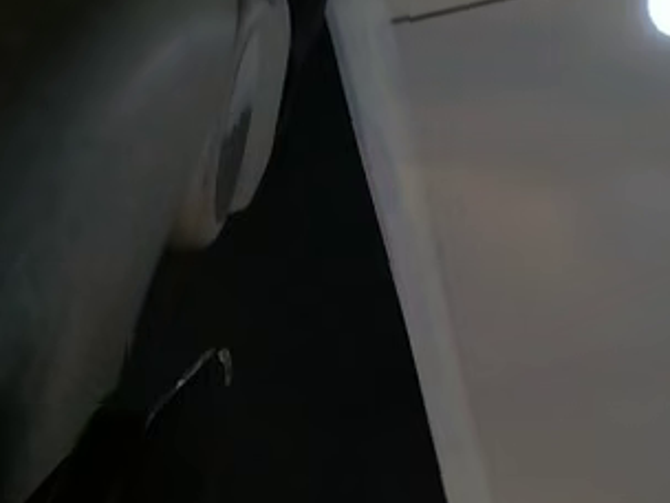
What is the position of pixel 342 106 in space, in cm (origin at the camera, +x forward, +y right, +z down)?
(67.3, 0.7, -10.9)

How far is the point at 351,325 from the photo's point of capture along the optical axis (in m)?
0.710

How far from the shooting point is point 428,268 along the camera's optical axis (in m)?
0.653

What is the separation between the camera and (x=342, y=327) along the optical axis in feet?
2.327

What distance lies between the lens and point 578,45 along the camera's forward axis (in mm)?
605

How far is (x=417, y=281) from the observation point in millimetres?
656

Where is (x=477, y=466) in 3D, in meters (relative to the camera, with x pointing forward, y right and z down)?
(0.698, 0.112, 0.168)

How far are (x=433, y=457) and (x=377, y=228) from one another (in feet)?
0.668

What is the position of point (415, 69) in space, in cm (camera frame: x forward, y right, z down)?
(60.6, 5.6, -12.5)

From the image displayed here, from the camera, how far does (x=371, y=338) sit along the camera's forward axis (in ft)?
2.351

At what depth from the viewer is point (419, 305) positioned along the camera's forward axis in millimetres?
661

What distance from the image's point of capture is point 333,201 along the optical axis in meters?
0.676

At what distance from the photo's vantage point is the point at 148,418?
0.088m
